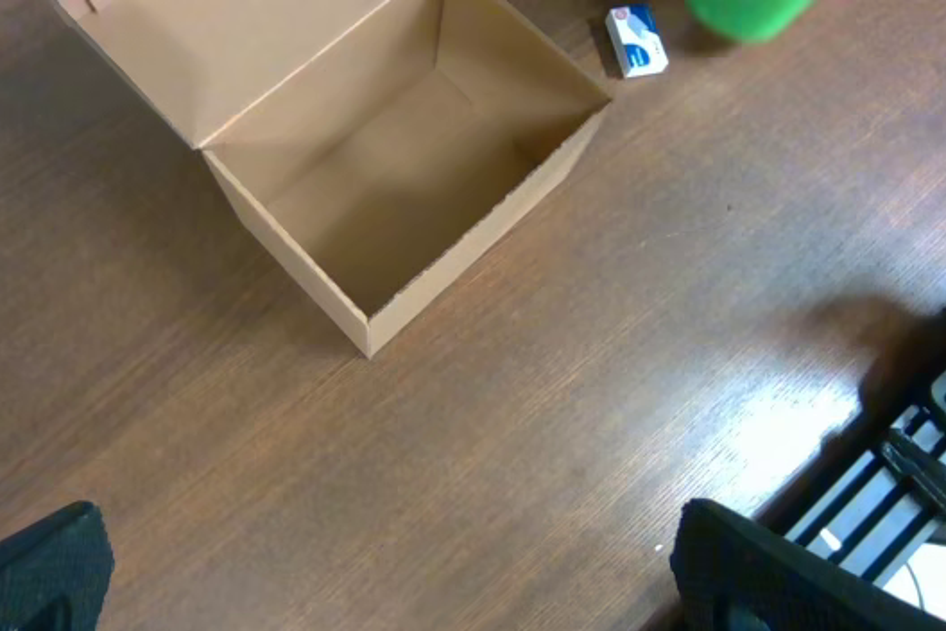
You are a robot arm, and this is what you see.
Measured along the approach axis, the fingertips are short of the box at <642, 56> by 40.5 centimeters.
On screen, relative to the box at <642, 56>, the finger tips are lower.
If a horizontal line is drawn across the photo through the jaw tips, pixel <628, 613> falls below it.
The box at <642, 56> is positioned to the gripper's right.
